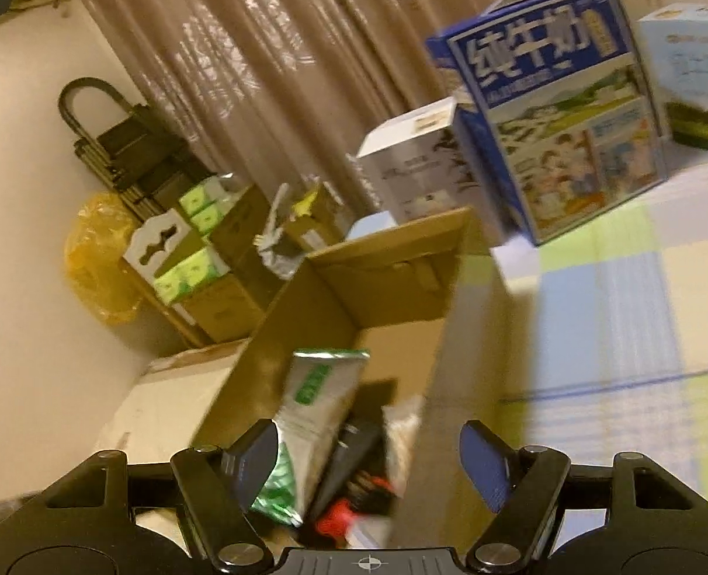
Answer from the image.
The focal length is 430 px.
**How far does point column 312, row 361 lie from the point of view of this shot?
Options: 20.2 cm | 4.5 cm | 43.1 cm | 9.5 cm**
43.1 cm

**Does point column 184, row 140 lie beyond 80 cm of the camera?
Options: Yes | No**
Yes

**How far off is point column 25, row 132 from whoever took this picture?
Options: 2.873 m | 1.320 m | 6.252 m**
1.320 m

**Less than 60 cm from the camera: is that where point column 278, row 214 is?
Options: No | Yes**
No

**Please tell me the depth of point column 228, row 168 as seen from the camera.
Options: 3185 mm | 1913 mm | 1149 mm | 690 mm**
1913 mm

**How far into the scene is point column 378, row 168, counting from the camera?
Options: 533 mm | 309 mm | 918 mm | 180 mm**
533 mm

